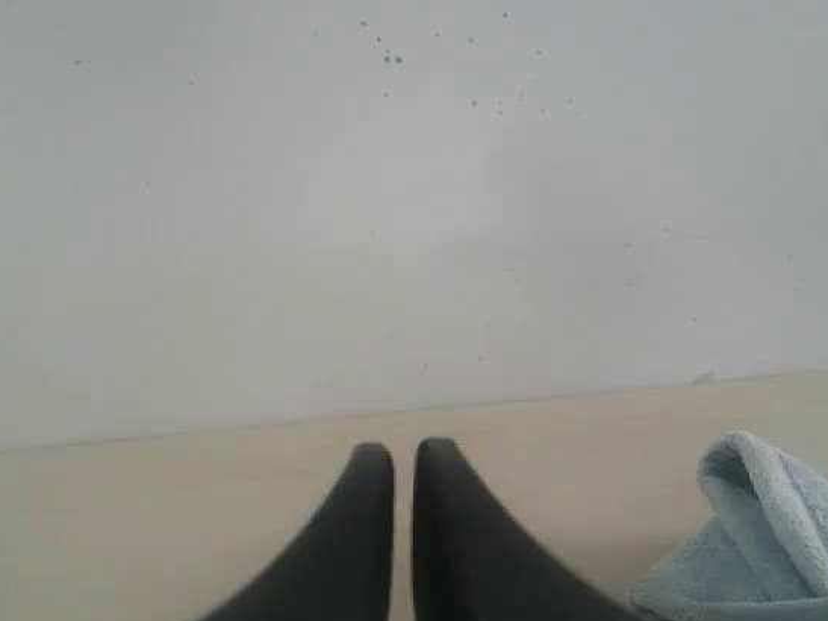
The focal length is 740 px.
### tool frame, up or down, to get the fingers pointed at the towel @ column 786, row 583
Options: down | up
down

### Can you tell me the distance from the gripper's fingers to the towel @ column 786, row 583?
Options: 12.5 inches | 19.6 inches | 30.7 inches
12.5 inches

